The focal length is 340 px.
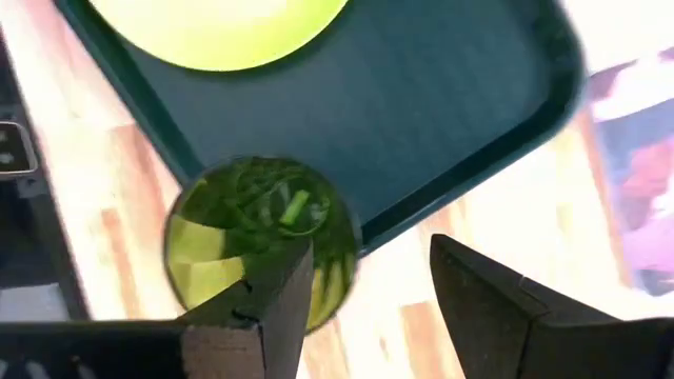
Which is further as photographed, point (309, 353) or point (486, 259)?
point (309, 353)

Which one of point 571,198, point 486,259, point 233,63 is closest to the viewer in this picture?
point 486,259

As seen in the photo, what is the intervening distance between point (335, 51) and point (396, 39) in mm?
55

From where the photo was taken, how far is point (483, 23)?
305 millimetres

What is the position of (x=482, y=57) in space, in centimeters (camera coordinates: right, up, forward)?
(12.5, 11.9, 30.7)

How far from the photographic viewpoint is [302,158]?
31.0 centimetres

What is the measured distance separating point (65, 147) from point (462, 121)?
1.178ft

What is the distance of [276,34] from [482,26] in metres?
0.184

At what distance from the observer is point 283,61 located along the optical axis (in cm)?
30.3

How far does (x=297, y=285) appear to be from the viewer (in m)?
0.081

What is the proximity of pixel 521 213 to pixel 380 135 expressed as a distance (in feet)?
0.500

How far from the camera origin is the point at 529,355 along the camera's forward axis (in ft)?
0.197

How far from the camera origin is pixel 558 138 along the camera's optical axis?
31.6cm

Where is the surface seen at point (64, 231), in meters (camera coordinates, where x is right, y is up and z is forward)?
(-0.255, -0.038, 0.309)

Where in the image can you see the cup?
(242, 212)

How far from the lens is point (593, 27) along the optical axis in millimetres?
309

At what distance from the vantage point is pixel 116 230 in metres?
0.310

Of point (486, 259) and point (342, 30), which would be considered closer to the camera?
point (486, 259)
